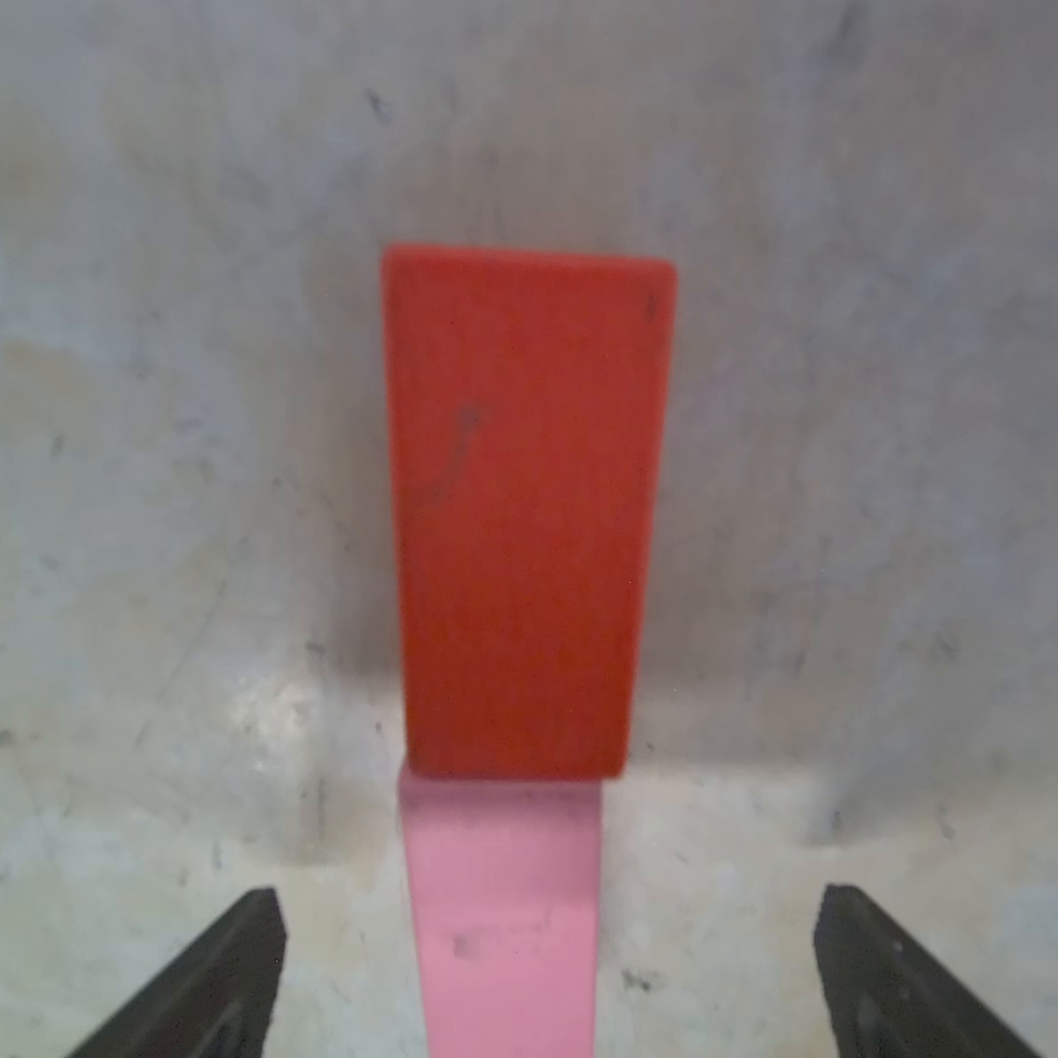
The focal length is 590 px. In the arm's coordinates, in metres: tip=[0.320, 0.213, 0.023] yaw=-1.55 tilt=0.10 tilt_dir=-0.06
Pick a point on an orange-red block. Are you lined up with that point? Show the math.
Orange-red block: at (517, 666)
Going straight down, the gripper lands at: (561, 891)
Gap right in the image: about -0.006 m
Gap up in the image: about 0.043 m
Image right, in the arm's axes = (cos(yaw), sin(yaw)) = (cos(-1.55), sin(-1.55)) = (0.021, -1.000)
Image up, in the arm's axes = (-sin(yaw), cos(yaw)) = (1.000, 0.021)
Move = gap right * image right + gap up * image up = -0.006 * (0.021, -1.000) + 0.043 * (1.000, 0.021) = (0.043, 0.007) m
Target = tip + move = (0.320, 0.213) + (0.043, 0.007) = (0.363, 0.220) m
Distance to move = sqrt(0.043^2 + 0.007^2) = 0.044 m
Lined up (within 0.02 m)? 0.044 >= 0.02, so no
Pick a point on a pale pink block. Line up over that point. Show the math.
Pale pink block: at (505, 843)
Going straight down, the gripper lands at: (561, 891)
Gap right in the image: about -0.008 m
Gap up in the image: about 0.016 m
Image right, in the arm's axes = (cos(yaw), sin(yaw)) = (cos(-1.55), sin(-1.55)) = (0.021, -1.000)
Image up, in the arm's axes = (-sin(yaw), cos(yaw)) = (1.000, 0.021)
Move = gap right * image right + gap up * image up = -0.008 * (0.021, -1.000) + 0.016 * (1.000, 0.021) = (0.016, 0.008) m
Target = tip + move = (0.320, 0.213) + (0.016, 0.008) = (0.336, 0.221) m
Distance to move = sqrt(0.016^2 + 0.008^2) = 0.018 m
Already lined up (within 0.02 m)? 0.018 < 0.02, so yes
